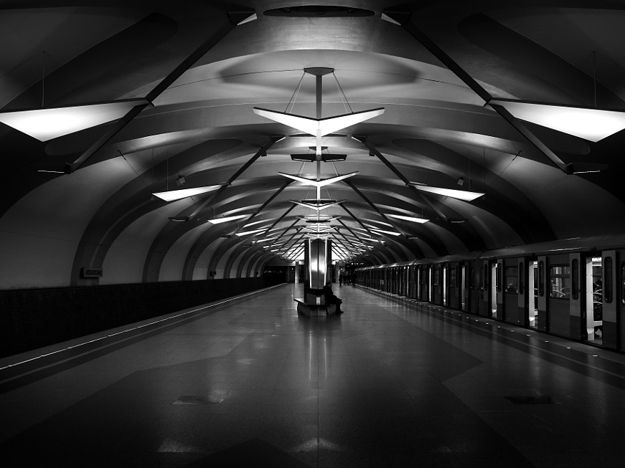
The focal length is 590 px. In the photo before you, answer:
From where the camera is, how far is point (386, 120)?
13.6m

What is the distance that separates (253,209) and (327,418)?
882 inches

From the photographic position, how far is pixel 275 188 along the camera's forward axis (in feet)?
83.0

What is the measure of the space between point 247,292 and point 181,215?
87.1 feet

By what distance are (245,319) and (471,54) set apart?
13.3 meters

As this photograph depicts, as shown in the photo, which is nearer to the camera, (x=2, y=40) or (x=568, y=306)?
(x=2, y=40)

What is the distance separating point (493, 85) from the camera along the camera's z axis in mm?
10564

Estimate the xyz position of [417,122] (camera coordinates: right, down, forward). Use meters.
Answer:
(2.43, -2.56, 13.54)

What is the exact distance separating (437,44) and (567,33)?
74.0 inches

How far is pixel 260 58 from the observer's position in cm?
1092

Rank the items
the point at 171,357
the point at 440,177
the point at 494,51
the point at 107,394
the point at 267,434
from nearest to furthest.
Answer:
the point at 267,434
the point at 107,394
the point at 494,51
the point at 171,357
the point at 440,177

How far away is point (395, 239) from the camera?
39.9 m

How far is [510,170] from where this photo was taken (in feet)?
53.7

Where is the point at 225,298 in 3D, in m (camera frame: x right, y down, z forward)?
(-5.43, 4.04, 36.84)

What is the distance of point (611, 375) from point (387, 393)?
4137mm

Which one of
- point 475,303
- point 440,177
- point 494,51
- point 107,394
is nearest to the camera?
point 107,394

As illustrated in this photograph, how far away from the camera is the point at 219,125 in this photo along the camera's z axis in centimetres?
1370

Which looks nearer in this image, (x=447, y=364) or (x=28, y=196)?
(x=447, y=364)

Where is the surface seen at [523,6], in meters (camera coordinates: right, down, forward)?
(2.71, -2.93, 7.53)

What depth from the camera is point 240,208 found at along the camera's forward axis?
27671 millimetres

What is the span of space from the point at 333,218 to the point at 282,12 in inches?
1144

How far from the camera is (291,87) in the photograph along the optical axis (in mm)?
12783

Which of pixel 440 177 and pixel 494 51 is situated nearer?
pixel 494 51
